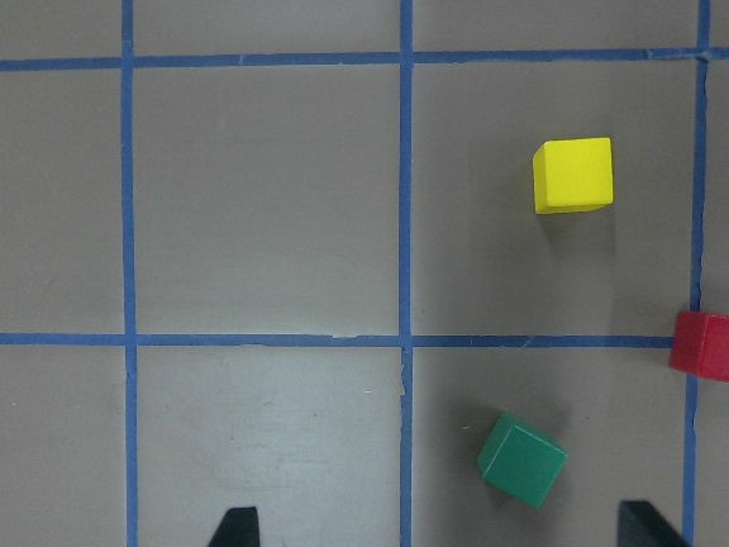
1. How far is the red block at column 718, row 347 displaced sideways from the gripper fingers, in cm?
right: 24 cm
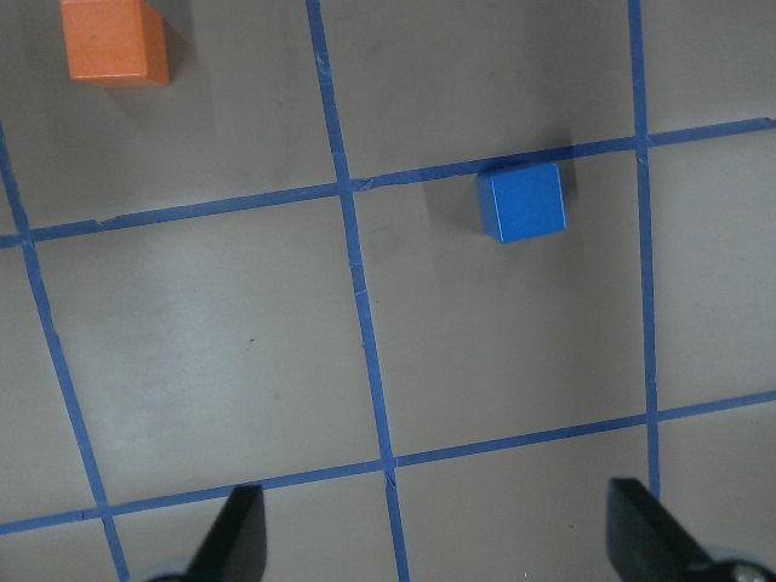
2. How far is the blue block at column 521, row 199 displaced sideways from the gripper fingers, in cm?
right: 8 cm
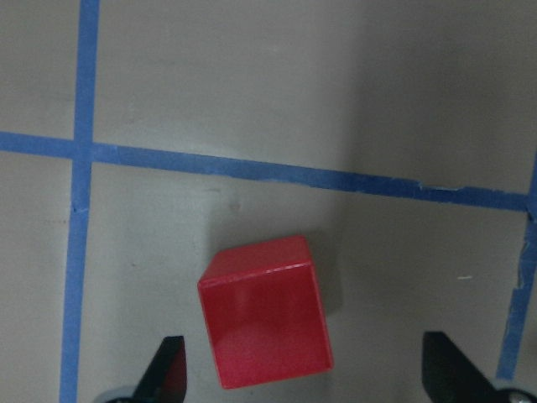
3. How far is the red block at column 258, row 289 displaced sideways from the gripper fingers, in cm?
left: 2 cm
